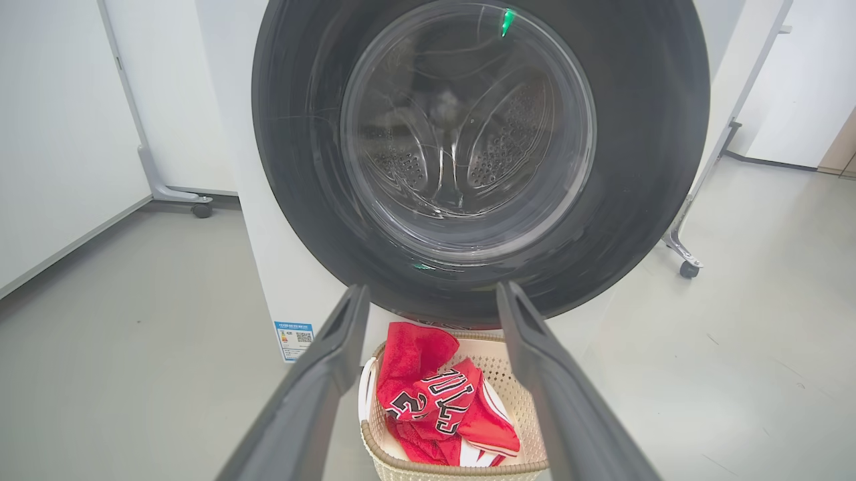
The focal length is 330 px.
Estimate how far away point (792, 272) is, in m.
1.13
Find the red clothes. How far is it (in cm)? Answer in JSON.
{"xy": [434, 407], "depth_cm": 46.8}
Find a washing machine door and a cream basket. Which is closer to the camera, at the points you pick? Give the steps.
Washing machine door: pixel (642, 133), depth ≈ 31.6 cm
Cream basket: pixel (499, 361), depth ≈ 57.5 cm
Comparison: 31.6 < 57.5
Closer to the camera: washing machine door
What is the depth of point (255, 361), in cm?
64.4
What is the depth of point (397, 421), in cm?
52.2
